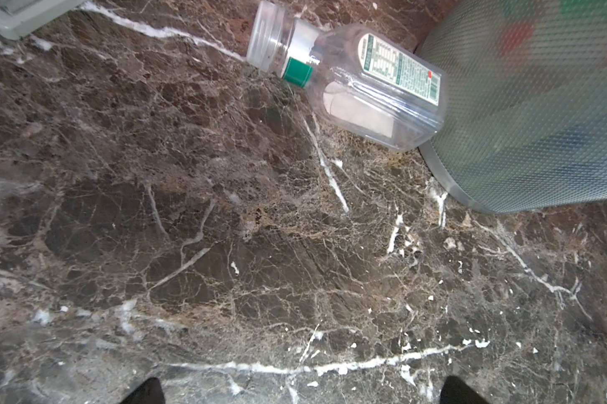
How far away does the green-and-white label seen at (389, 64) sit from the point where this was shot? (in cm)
21.2
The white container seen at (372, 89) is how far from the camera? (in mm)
209
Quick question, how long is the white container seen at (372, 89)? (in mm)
158
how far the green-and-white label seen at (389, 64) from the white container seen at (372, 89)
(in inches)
0.9
